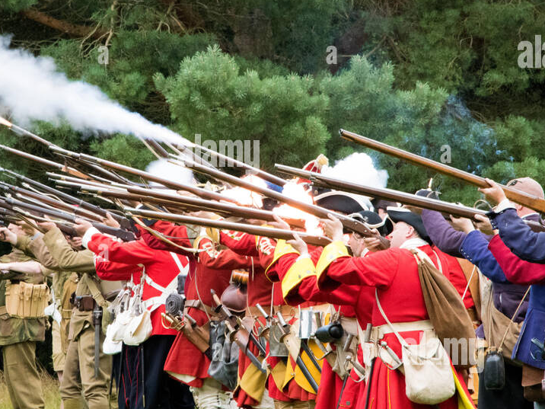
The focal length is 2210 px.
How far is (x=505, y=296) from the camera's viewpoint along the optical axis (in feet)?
42.4

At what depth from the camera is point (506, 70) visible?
92.9ft

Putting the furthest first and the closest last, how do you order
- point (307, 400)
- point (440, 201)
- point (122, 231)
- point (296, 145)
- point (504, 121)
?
point (504, 121)
point (296, 145)
point (122, 231)
point (307, 400)
point (440, 201)

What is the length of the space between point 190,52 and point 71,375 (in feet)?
26.6

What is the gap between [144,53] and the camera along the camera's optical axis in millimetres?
27301

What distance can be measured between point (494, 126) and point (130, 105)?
4.50 meters

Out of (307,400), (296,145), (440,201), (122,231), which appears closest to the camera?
(440,201)

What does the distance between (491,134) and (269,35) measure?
382 centimetres

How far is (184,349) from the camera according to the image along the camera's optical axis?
17.0 meters

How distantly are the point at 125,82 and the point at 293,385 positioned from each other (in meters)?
11.7

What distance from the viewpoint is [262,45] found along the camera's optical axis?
95.5 feet

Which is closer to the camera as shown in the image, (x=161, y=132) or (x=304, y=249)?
(x=304, y=249)

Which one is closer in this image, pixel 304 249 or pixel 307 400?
pixel 304 249

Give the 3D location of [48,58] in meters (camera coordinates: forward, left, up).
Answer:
(26.54, 2.70, 1.76)

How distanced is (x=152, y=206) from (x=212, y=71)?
9154mm

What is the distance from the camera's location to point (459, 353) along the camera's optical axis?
1184 cm

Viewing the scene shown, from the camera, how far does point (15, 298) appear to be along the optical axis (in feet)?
75.4

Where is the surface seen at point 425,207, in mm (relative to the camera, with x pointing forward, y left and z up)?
(10787, -747, -15)

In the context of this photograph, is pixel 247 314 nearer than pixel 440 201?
No

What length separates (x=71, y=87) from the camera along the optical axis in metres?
25.5

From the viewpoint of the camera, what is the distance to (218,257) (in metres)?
15.1

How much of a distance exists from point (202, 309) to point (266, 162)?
774 cm

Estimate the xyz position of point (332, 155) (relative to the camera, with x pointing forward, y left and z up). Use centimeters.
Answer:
(2671, -72, 59)
